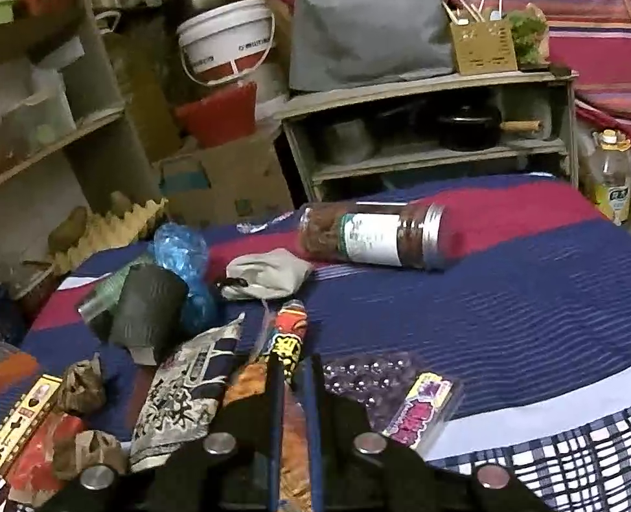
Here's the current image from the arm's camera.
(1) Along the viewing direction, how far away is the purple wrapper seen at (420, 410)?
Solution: Approximately 22.4cm.
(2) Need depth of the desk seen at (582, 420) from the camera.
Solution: Roughly 18.1cm from the viewpoint.
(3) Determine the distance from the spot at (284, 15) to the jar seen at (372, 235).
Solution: Close to 108.5cm.
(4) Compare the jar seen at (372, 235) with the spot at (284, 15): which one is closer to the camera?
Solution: The nearer one is the jar seen at (372, 235).
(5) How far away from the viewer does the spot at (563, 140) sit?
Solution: Close to 84.7cm.
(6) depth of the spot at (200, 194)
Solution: I'd say 97.7cm.
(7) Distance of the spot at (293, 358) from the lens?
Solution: Maybe 28.0cm.
